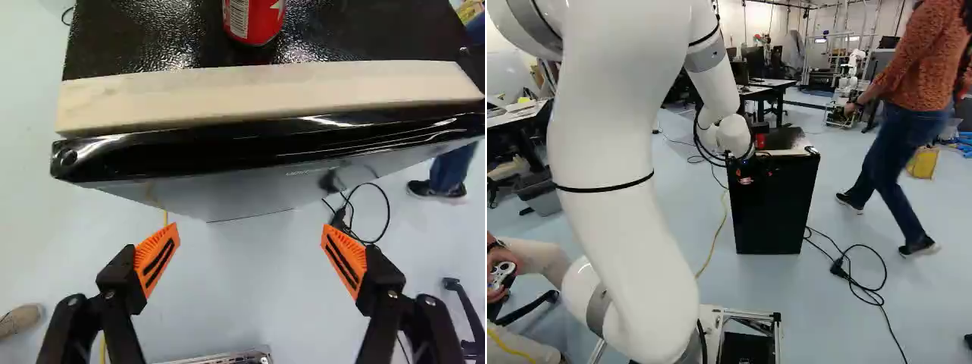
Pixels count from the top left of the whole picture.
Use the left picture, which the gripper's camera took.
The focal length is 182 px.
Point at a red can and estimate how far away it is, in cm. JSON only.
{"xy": [254, 16], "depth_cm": 14.9}
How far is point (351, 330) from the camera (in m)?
0.867
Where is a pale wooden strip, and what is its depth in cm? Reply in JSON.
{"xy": [250, 93], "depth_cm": 16.4}
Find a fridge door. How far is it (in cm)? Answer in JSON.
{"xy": [265, 148], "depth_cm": 17.1}
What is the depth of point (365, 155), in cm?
19.6
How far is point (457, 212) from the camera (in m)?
1.063
